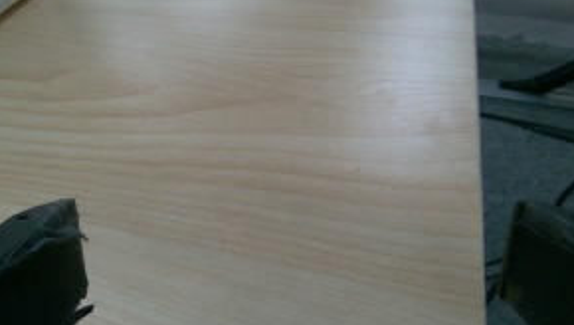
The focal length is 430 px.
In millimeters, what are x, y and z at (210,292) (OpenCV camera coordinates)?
(-24, 40, 130)

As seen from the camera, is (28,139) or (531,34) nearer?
(28,139)

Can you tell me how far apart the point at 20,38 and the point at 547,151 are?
123.0 cm

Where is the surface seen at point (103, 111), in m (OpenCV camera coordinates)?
(-0.084, -0.023, 0.193)

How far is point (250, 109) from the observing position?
0.193 meters

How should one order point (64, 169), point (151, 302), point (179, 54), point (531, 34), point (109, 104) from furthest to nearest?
point (531, 34)
point (179, 54)
point (109, 104)
point (64, 169)
point (151, 302)

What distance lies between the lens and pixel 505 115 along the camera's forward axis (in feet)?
4.115

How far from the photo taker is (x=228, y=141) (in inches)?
7.04

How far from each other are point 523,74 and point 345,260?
1.407m

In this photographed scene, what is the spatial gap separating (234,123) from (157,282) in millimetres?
79

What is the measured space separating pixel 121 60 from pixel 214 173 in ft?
0.327

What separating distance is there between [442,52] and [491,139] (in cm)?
106.5

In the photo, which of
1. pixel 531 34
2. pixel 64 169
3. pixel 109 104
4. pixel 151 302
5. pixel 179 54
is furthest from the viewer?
pixel 531 34

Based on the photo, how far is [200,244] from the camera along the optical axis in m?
0.143

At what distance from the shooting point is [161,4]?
0.877 feet

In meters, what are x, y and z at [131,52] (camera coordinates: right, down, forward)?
(-0.083, -0.059, 0.229)

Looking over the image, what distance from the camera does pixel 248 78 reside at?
0.211 m

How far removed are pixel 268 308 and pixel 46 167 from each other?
0.109 metres

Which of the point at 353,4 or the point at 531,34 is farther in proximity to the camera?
the point at 531,34

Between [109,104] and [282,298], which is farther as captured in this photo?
[109,104]

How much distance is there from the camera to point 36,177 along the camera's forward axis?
164mm

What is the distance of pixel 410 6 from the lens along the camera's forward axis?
0.260 metres

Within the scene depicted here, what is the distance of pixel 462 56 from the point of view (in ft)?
0.731
